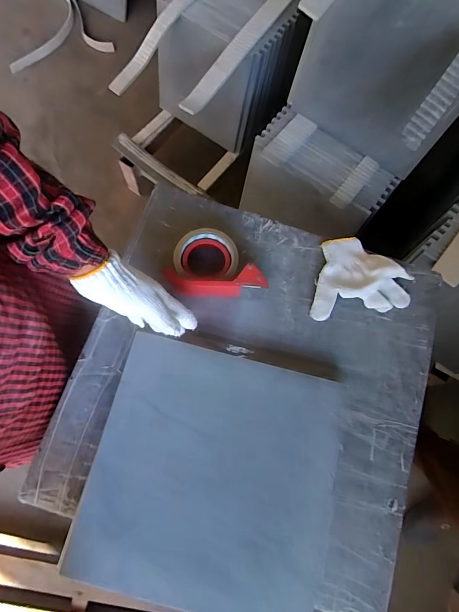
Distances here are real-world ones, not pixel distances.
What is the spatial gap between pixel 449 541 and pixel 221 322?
101.4 cm

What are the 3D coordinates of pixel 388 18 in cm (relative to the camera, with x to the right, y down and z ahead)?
(25.0, -45.1, 56.0)

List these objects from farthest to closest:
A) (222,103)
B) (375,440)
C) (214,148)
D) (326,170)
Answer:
(214,148), (222,103), (326,170), (375,440)

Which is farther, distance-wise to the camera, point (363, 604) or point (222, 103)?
point (222, 103)

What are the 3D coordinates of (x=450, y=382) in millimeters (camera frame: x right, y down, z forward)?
(674, 233, 1089)

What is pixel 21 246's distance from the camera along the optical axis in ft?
1.012

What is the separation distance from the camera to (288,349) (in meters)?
0.530

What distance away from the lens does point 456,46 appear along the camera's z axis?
0.554 meters

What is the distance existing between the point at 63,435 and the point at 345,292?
453mm

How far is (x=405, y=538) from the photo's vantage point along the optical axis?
3.351 feet

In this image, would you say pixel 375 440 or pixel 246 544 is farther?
pixel 375 440

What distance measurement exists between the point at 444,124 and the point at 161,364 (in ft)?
2.112

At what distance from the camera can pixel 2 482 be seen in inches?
42.47

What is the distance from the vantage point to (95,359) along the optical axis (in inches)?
20.31

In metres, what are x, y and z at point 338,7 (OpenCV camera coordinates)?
(0.178, -0.485, 0.581)

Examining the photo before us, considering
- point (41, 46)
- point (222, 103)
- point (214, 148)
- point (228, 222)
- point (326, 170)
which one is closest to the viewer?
point (228, 222)

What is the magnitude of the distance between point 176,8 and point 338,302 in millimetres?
861

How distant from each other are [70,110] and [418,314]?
142.7 centimetres

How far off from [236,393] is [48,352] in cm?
25.8

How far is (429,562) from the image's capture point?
103.7cm

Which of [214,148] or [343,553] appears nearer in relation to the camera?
[343,553]

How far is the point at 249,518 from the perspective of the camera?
1.484 feet

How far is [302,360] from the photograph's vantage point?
0.526 meters
